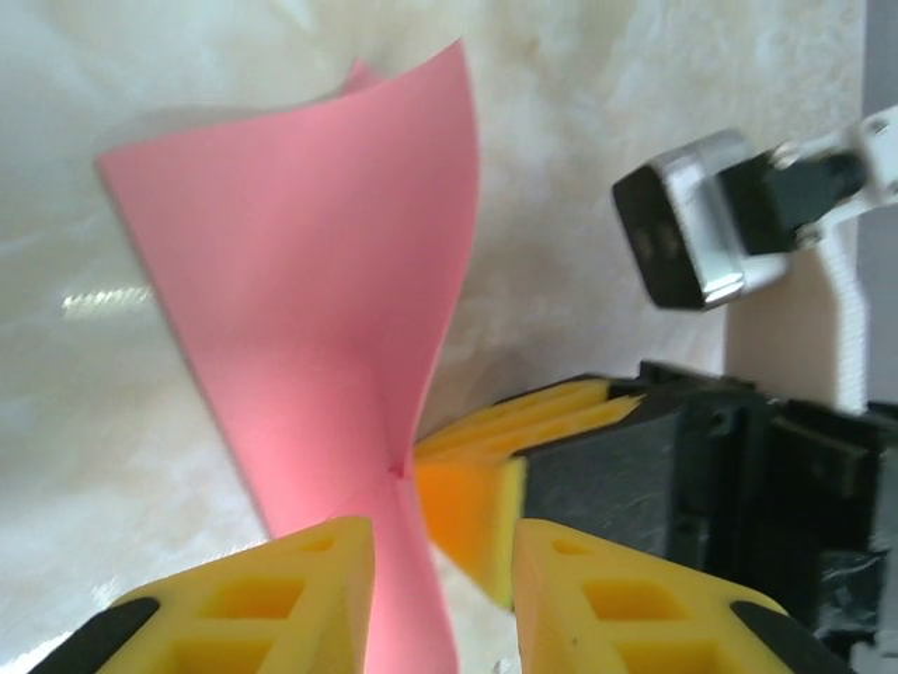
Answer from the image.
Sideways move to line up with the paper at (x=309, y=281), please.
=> I'd say 3 cm left.
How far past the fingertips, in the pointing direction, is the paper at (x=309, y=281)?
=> 6 cm ahead.
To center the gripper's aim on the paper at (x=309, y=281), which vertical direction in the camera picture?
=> The answer is up.
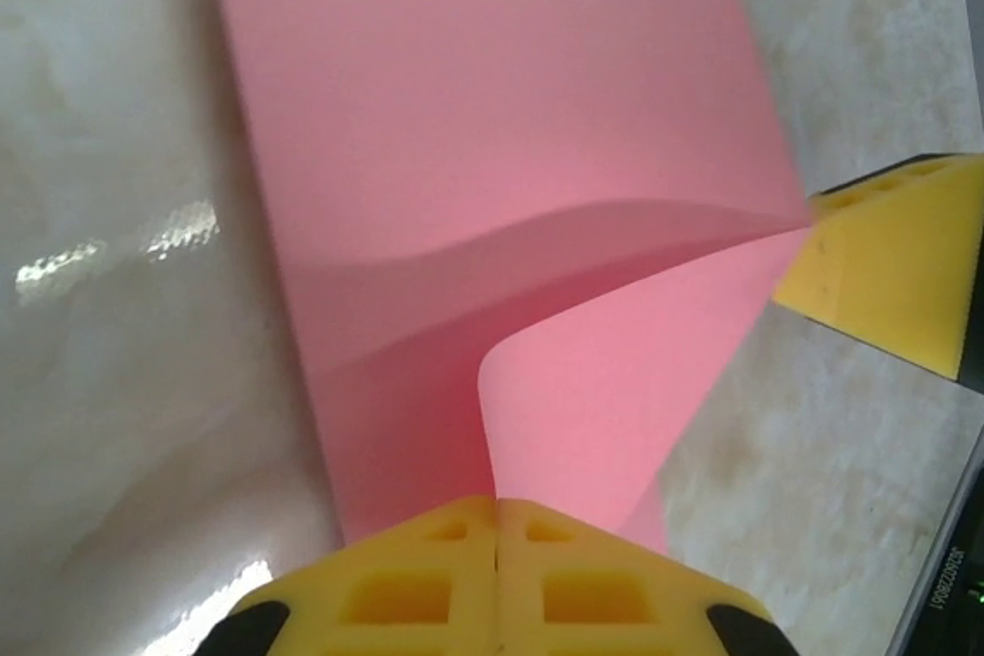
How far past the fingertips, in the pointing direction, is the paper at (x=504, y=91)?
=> 8 cm ahead.
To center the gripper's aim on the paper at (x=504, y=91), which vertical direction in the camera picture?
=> The answer is up.
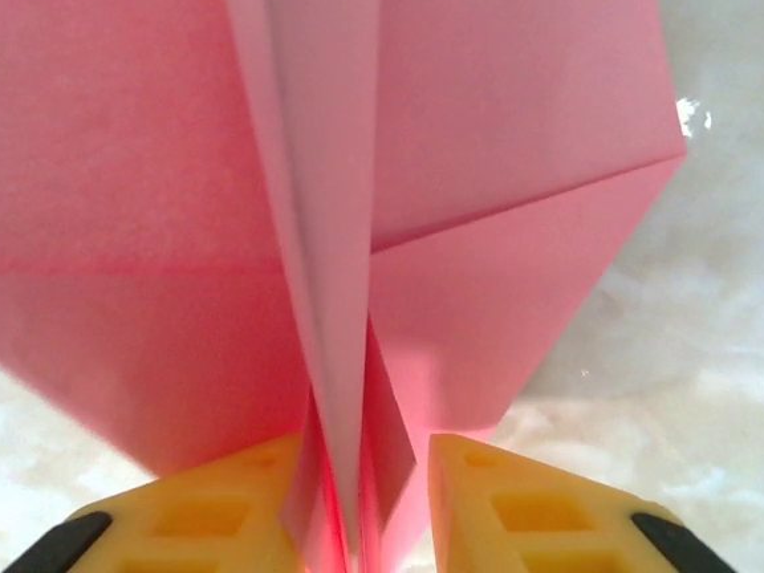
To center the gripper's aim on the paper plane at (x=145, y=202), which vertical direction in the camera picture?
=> The answer is up.
